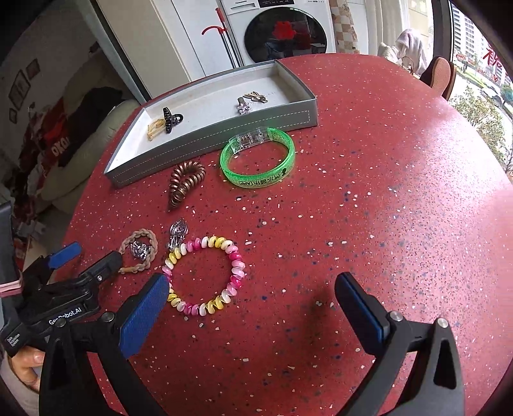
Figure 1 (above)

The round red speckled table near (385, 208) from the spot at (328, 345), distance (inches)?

~4.4 in

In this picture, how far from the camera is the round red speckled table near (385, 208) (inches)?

It's 5.3 in away.

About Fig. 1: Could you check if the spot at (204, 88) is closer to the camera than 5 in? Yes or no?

no

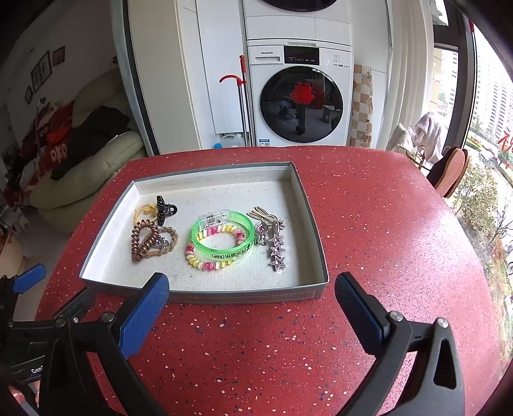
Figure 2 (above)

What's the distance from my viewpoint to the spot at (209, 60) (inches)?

It's roughly 33.5 in from the lens.

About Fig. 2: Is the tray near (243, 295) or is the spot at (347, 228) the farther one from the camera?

The spot at (347, 228) is the farther one.

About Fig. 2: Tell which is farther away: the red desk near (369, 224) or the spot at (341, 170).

Probably the spot at (341, 170).

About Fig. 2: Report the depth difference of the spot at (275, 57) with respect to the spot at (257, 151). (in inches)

Around 15.0 in deeper.

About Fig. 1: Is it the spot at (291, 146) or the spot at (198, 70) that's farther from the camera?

The farther one is the spot at (198, 70).

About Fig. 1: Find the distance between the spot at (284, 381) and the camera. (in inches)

It's 3.7 in away.

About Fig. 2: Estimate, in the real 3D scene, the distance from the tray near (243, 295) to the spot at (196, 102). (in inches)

About 38.3 in, straight-line.

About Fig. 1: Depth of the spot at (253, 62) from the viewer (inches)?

Looks like 36.6 in.

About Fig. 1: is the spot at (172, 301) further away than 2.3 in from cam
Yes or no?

yes

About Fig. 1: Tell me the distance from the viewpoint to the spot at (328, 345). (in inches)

Its depth is about 3.9 in.

